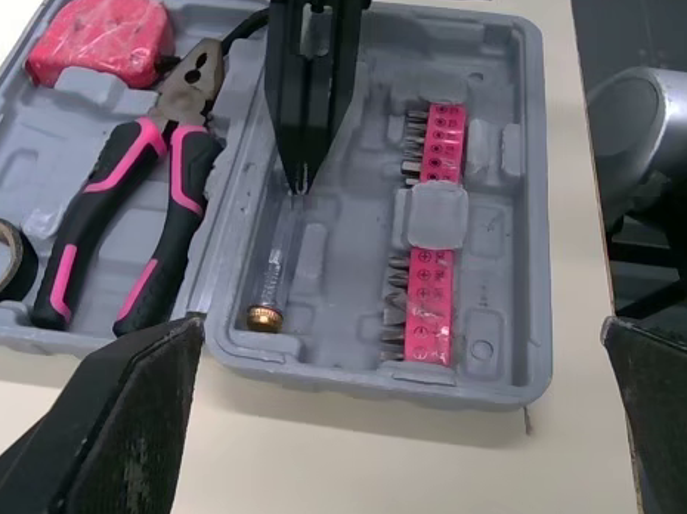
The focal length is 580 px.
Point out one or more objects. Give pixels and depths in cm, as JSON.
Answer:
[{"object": "open tool case", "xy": [514, 312], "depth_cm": 21.4}, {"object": "seated pliers", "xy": [183, 223], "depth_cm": 22.6}]

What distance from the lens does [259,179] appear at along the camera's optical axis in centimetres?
23.2

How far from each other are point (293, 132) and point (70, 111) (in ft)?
0.389

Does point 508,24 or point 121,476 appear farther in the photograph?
point 508,24

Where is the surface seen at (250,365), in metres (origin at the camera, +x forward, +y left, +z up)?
(0.190, 0.030, -0.036)

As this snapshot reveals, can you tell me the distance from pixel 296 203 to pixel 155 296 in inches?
2.60

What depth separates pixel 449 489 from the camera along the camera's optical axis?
0.189 m

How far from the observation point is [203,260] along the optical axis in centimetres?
21.5

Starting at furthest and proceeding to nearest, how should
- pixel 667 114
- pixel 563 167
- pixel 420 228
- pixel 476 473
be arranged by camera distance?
pixel 667 114 → pixel 563 167 → pixel 420 228 → pixel 476 473

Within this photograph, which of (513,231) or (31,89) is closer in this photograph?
(513,231)

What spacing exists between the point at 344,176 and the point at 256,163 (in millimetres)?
39

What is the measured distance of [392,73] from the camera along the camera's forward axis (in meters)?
0.288

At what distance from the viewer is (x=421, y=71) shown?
0.269 m

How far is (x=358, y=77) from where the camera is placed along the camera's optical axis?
27.1 cm

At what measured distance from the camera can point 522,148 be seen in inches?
9.56

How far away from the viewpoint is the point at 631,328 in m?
0.091

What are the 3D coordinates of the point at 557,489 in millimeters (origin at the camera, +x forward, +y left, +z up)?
(189, -72, -78)

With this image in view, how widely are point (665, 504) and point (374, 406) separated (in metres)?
0.132
